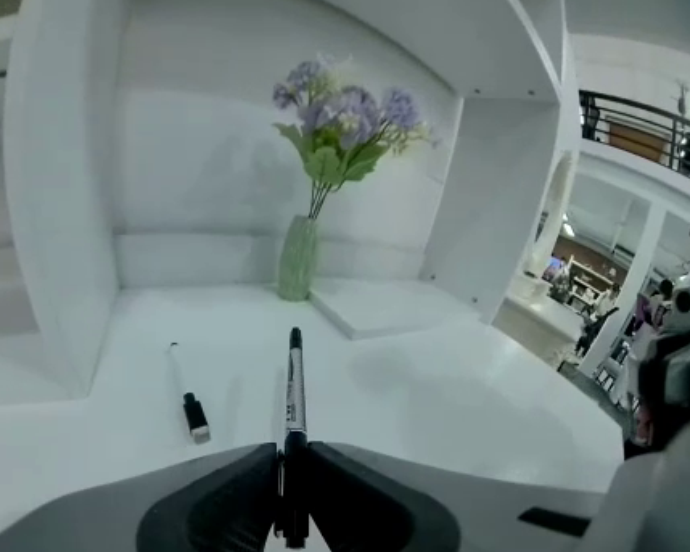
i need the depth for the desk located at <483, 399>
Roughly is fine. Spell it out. Twenty-seven centimetres
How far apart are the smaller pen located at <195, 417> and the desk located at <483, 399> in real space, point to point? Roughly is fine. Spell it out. Thirty-two centimetres
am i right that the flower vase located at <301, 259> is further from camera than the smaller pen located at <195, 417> Yes
